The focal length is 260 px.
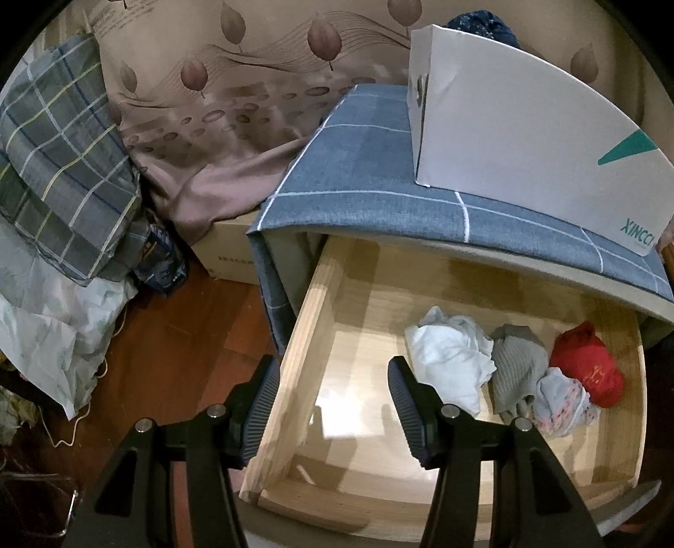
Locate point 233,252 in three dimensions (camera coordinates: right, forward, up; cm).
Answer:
(-23.3, 57.0, 8.8)

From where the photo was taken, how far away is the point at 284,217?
154 mm

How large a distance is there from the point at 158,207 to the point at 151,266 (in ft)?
0.567

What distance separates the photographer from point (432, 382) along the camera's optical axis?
0.644ft

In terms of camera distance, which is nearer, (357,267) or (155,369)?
(357,267)

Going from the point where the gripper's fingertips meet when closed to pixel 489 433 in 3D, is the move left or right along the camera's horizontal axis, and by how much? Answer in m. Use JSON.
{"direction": "right", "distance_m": 0.052}

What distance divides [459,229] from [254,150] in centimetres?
53.0

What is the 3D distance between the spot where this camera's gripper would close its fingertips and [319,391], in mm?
115

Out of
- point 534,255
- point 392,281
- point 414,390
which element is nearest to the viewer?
point 414,390

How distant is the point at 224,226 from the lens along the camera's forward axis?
49.4 cm

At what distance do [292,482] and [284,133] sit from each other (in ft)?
1.872

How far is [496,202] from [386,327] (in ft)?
0.527

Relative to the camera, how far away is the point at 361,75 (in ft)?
1.130

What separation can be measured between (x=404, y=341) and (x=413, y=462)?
12.0 centimetres

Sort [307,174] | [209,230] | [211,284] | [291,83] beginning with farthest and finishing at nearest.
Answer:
[211,284], [209,230], [291,83], [307,174]

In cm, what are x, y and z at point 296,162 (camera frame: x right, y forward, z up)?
(-3.0, 19.3, 10.5)

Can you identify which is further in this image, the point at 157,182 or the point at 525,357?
the point at 157,182

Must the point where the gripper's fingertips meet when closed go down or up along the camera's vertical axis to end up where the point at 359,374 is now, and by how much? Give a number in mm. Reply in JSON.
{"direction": "down", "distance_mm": 45}

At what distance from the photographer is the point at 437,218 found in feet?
0.451

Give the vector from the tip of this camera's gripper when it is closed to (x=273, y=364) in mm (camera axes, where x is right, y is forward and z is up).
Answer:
(-25, -24, 3)

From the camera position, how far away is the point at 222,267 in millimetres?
646

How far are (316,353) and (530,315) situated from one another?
258mm

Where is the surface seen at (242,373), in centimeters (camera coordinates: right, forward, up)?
(-21.1, 55.5, -19.2)

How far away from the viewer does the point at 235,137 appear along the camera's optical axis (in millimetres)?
477

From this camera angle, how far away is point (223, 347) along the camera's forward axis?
23.31 inches

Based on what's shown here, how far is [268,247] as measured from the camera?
185 mm

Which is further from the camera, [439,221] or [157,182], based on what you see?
[157,182]
